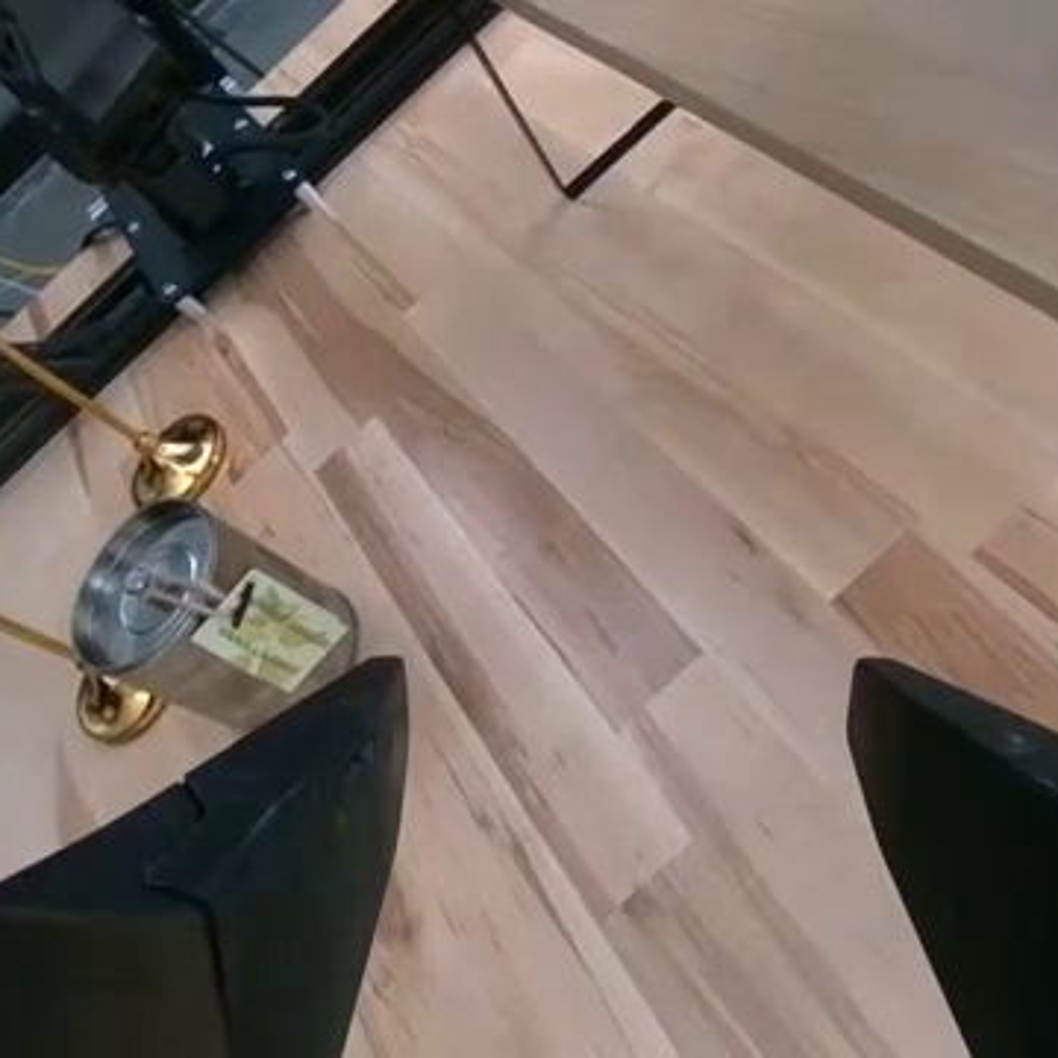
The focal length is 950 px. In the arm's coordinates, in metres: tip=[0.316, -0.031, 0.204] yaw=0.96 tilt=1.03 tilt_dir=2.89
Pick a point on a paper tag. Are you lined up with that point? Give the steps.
Paper tag: pixel (286, 636)
Going straight down, the gripper lands at: (980, 958)
Offset right in the image ≈ -0.219 m
Offset up in the image ≈ 0.124 m
Image right, in the arm's axes = (cos(yaw), sin(yaw)) = (cos(0.96), sin(0.96)) = (0.574, 0.819)
Image up, in the arm's axes = (-sin(yaw), cos(yaw)) = (-0.819, 0.574)
Move = offset right * image right + offset up * image up = -0.219 * (0.574, 0.819) + 0.124 * (-0.819, 0.574) = (-0.227, -0.108) m
New position = tip + move = (0.316, -0.031) + (-0.227, -0.108) = (0.089, -0.139) m
Distance to move = sqrt((-0.227)^2 + (-0.108)^2) = 0.251 m
Lined up (within 0.02 m)? 0.251 >= 0.02, so no
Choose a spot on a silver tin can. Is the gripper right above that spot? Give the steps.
Silver tin can: pixel (216, 627)
Going straight down, the gripper lands at: (980, 958)
Offset right in the image ≈ -0.229 m
Offset up in the image ≈ 0.119 m
Image right, in the arm's axes = (cos(yaw), sin(yaw)) = (cos(0.96), sin(0.96)) = (0.574, 0.819)
Image up, in the arm's axes = (-sin(yaw), cos(yaw)) = (-0.819, 0.574)
Move = offset right * image right + offset up * image up = -0.229 * (0.574, 0.819) + 0.119 * (-0.819, 0.574) = (-0.229, -0.119) m
New position = tip + move = (0.316, -0.031) + (-0.229, -0.119) = (0.087, -0.150) m
Distance to move = sqrt((-0.229)^2 + (-0.119)^2) = 0.258 m
Lined up (within 0.02 m)? 0.258 >= 0.02, so no
